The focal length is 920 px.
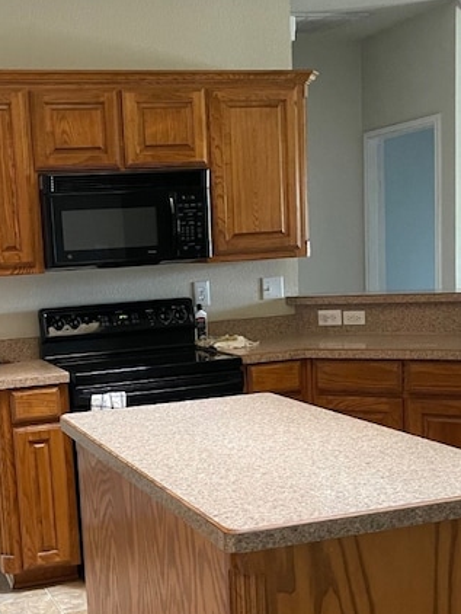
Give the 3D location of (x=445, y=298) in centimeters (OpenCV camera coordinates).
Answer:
(97, -3, 428)

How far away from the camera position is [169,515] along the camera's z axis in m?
1.83

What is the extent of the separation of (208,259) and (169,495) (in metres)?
2.36

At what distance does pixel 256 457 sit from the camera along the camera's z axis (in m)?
1.91

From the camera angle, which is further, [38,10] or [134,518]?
[38,10]

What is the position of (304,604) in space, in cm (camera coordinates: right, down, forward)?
(13, 50, 153)

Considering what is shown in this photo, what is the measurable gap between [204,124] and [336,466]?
7.78 ft

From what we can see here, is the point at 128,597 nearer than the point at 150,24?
Yes

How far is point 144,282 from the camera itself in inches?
163

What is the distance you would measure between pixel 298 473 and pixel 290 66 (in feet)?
9.71

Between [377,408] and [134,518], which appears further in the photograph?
[377,408]

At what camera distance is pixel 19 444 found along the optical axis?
341cm

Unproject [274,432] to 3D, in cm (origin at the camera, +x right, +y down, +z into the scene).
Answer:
(10, 30, 217)

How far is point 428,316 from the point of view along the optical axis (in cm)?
434

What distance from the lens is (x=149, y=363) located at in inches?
151

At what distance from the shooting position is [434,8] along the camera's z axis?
5439 millimetres

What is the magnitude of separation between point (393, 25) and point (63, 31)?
2.60 metres

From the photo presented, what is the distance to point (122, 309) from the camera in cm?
401

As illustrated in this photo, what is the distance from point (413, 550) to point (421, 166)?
16.9 ft

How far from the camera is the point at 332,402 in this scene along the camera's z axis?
3.90 meters

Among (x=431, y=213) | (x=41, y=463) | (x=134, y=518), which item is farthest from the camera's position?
(x=431, y=213)

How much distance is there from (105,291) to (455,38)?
8.49 ft

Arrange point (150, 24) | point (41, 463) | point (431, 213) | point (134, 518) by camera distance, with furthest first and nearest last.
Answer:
point (431, 213) > point (150, 24) > point (41, 463) > point (134, 518)
